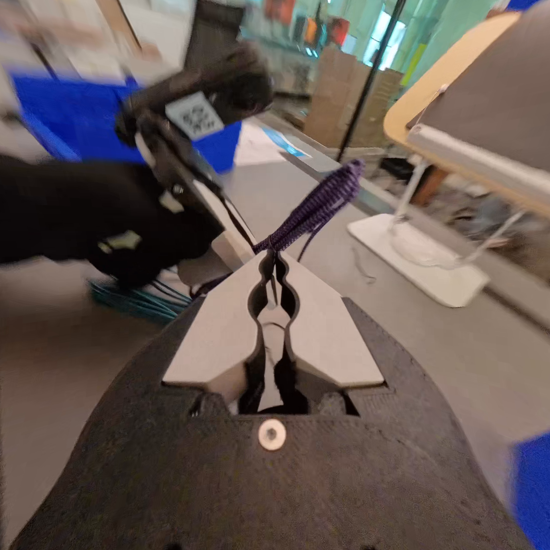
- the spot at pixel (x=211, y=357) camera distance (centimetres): 7.0
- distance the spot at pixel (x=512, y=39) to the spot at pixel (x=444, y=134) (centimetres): 16.4
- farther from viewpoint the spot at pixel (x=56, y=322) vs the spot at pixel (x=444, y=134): spot at pixel (x=444, y=134)
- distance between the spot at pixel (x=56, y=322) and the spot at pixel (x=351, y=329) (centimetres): 26.4
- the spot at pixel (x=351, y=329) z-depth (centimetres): 8.0
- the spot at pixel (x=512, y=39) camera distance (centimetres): 32.9
